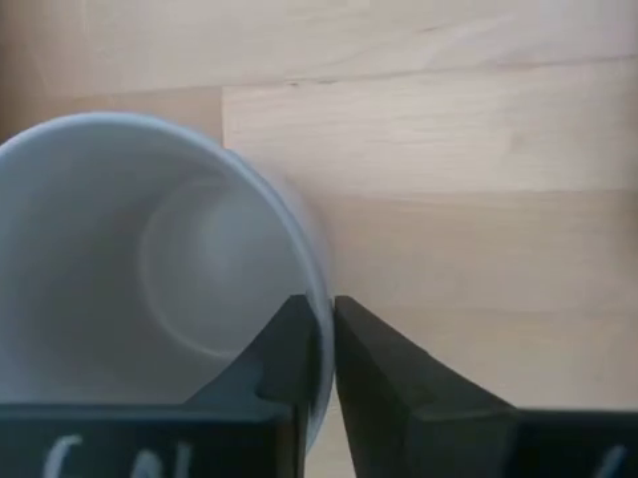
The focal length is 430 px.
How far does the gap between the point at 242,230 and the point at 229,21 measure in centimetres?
8.5

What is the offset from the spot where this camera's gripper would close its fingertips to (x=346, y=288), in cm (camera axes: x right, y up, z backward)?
(1.0, -0.2, -7.1)

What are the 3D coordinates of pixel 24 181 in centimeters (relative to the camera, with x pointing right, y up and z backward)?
(-7.8, 1.5, -10.8)

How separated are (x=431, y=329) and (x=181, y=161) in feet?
0.38

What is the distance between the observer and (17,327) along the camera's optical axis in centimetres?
11.9

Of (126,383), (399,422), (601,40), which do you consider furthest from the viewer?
(601,40)

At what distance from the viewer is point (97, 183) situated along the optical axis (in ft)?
0.42

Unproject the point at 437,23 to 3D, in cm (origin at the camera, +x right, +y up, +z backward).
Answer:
(4.4, 8.1, -16.5)

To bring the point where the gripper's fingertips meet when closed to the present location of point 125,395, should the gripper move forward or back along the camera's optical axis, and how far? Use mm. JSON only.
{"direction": "forward", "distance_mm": 26}

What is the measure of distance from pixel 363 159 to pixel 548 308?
92 millimetres

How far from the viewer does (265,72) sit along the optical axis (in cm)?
17.3

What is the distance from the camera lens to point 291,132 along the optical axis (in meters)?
0.17

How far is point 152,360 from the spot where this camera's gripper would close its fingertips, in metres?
0.08

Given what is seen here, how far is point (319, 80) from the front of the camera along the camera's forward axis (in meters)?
0.17

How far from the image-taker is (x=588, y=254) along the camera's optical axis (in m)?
0.17

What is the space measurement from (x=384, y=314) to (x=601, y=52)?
123 mm

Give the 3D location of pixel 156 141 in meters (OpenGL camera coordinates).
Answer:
(-0.043, 0.026, -0.110)

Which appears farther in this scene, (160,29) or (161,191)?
(160,29)

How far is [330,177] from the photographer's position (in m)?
0.18

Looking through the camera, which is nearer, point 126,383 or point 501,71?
point 126,383

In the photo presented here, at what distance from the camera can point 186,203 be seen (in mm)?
167

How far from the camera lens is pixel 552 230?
0.17 m

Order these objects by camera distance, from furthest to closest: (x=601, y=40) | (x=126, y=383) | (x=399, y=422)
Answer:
(x=601, y=40), (x=126, y=383), (x=399, y=422)

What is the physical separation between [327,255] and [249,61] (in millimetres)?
85

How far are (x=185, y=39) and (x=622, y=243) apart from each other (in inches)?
7.38

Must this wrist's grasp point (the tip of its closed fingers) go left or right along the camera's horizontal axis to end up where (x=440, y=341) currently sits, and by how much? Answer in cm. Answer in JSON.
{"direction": "right", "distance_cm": 4.8}

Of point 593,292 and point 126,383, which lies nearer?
point 126,383
